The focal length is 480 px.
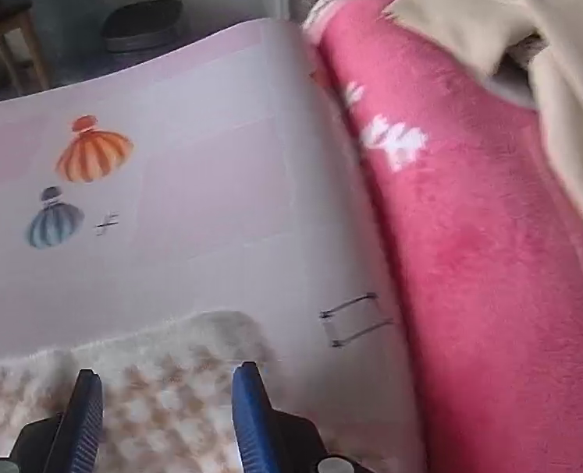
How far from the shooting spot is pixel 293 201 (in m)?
0.272

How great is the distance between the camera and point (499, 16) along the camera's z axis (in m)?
0.315

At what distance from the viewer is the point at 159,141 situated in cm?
34.1

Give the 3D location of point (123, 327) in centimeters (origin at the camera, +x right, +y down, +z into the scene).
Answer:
(-8.6, 4.7, 23.7)

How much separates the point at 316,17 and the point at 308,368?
14.61 inches

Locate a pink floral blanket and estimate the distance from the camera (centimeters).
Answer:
(520, 311), 20.5 centimeters

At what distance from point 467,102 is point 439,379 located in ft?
0.599

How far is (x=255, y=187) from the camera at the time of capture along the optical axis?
286mm

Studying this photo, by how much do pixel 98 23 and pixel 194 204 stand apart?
1.410 metres

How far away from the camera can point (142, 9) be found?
1.318 meters

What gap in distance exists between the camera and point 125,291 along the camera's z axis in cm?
25.4

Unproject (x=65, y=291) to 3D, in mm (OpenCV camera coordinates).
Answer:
(-130, 31, 257)

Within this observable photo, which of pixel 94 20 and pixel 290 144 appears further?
pixel 94 20

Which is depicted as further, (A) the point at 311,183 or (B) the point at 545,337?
(A) the point at 311,183

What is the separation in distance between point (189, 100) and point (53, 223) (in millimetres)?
146

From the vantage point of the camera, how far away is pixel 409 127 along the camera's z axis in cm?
29.3

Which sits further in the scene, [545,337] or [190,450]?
[545,337]

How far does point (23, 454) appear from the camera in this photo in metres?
0.069
